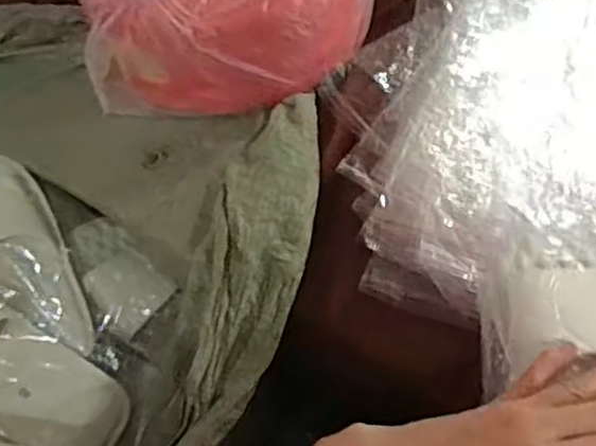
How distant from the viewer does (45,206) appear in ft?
2.273

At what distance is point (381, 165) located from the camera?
2.058 ft

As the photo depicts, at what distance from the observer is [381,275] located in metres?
0.603

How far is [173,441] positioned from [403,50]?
0.430 m

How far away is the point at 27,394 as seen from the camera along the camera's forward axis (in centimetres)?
63.4

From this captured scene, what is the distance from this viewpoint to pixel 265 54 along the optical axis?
0.638 meters

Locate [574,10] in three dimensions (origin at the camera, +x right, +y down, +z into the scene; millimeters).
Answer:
(292, -225, 692)

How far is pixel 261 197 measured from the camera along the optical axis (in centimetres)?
61.5

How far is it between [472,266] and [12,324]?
15.53 inches

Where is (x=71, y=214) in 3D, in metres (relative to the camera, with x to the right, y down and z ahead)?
(-0.216, -0.010, 0.715)

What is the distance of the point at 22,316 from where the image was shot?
2.113ft

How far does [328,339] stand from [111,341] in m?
0.214

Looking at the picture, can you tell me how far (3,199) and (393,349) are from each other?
387 mm

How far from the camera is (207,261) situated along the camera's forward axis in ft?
1.973

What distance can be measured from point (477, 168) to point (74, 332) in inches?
15.15

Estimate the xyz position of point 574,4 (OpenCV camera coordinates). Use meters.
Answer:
(0.292, -0.231, 0.692)

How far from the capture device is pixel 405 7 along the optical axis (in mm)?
775

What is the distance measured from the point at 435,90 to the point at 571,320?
10.28 inches
